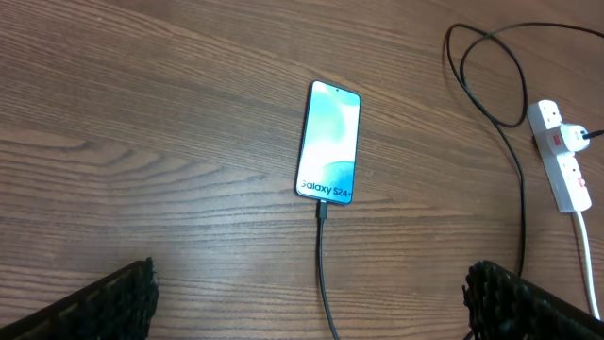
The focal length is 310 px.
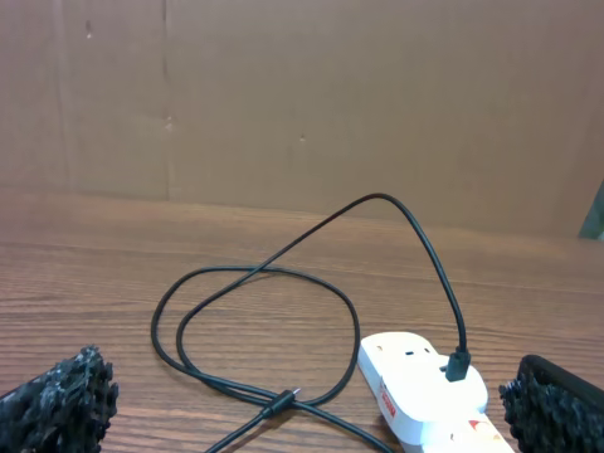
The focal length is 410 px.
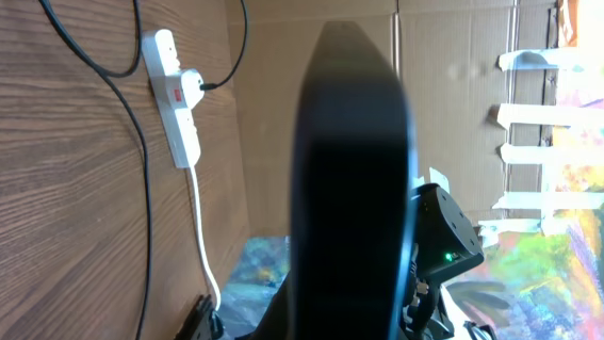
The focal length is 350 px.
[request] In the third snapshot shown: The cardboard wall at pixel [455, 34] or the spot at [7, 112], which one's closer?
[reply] The spot at [7, 112] is in front.
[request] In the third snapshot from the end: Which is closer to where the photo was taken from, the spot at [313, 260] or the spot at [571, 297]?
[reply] The spot at [313, 260] is nearer.
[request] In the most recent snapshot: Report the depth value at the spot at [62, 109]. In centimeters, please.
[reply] Close to 32.4 cm.
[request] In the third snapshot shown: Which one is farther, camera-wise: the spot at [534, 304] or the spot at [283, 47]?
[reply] That would be the spot at [534, 304].
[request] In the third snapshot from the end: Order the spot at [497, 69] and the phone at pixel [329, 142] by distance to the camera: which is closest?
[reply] I'd say the phone at pixel [329, 142].
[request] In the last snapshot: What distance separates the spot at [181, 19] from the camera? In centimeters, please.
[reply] I'd estimate 60.7 cm.
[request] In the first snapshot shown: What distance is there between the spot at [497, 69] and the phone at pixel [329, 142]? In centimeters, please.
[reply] It comes to 41.3 cm.
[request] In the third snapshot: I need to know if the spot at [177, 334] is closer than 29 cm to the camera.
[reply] No
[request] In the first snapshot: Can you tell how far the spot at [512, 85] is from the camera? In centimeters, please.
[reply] About 58.2 cm.
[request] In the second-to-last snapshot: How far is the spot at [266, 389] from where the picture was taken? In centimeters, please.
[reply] The spot at [266, 389] sits about 31.9 cm away.
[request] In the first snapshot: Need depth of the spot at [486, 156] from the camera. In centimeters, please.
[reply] Approximately 50.8 cm.
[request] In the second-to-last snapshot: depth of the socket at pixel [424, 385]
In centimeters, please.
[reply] Its depth is about 26.4 cm.
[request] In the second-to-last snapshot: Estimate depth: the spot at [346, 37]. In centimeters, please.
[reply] Close to 53.5 cm.
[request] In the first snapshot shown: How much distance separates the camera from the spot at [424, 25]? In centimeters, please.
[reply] 52.7 cm.
